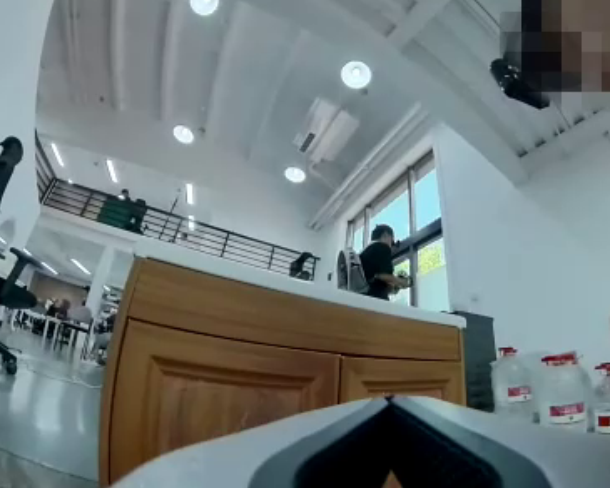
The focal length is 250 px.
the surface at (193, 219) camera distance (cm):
684.2
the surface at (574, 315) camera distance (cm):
128.0
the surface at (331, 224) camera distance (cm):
732.4
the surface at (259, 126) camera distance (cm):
651.2
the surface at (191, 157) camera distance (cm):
715.0
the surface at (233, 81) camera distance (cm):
556.5
